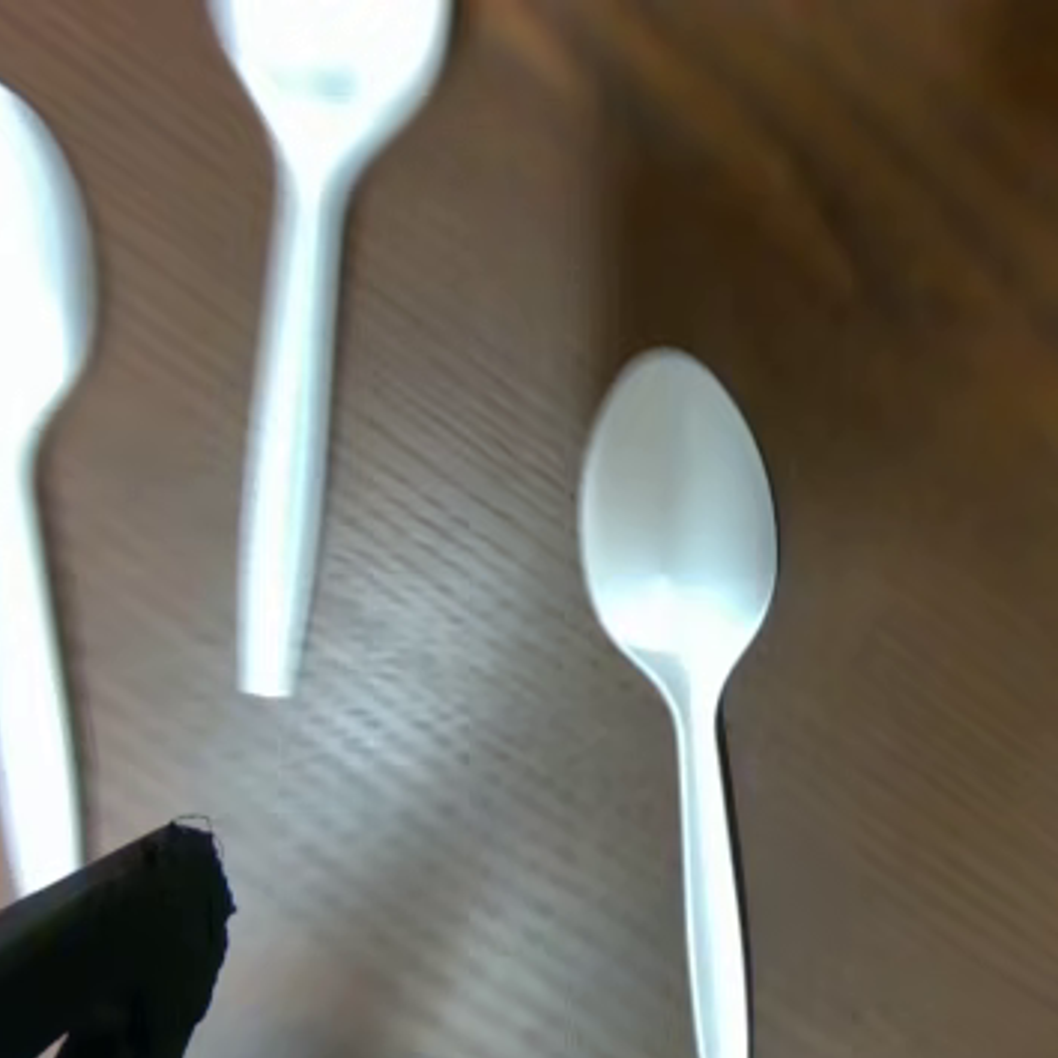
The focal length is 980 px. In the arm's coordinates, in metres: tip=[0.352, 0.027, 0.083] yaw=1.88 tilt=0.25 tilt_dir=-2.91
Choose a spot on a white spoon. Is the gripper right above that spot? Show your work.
White spoon: pixel (676, 497)
Where the gripper would land: (652, 614)
Error right in the picture ≈ 0.004 m
Error up in the picture ≈ 0.022 m
Picture right, in the arm's axes = (cos(yaw), sin(yaw)) = (cos(1.88), sin(1.88)) = (-0.304, 0.953)
Picture up, in the arm's axes = (-sin(yaw), cos(yaw)) = (-0.953, -0.304)
Move = error right * picture right + error up * picture up = 0.004 * (-0.304, 0.953) + 0.022 * (-0.953, -0.304) = (-0.022, -0.003) m
Goal = tip + move = (0.352, 0.027) + (-0.022, -0.003) = (0.330, 0.024) m
Distance to move = sqrt((-0.022)^2 + (-0.003)^2) = 0.022 m
Lined up (within 0.02 m)? 0.022 >= 0.02, so no
